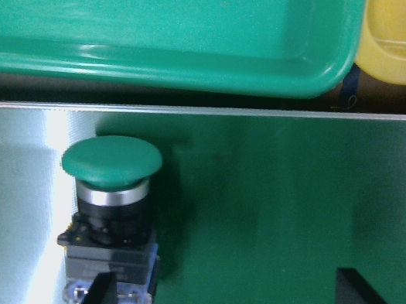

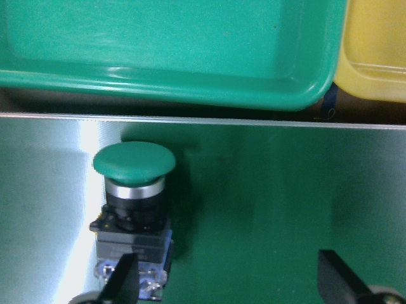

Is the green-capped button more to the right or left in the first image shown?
left
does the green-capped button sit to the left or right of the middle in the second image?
left
